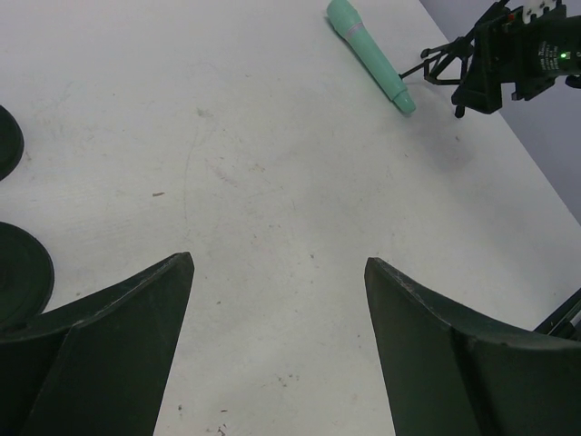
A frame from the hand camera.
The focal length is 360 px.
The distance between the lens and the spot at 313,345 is 376mm.
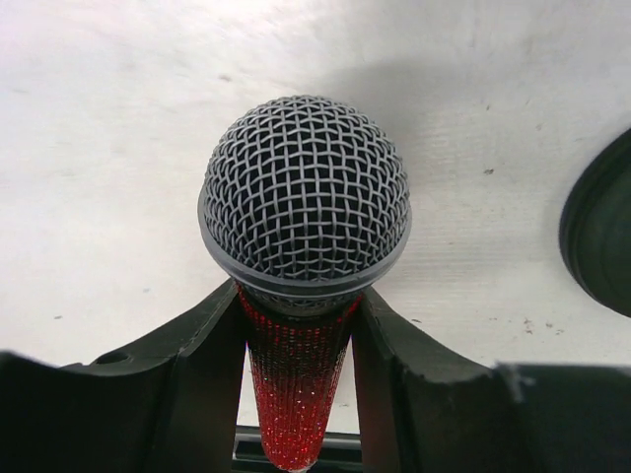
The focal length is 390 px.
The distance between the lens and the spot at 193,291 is 250mm.
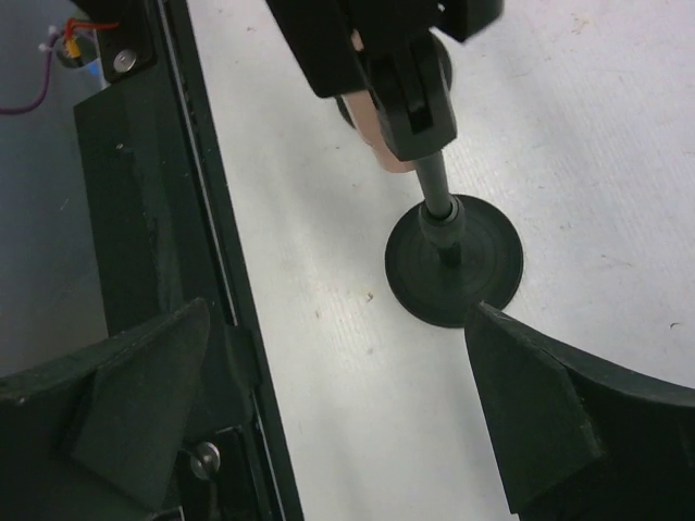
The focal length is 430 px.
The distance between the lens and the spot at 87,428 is 79mm.
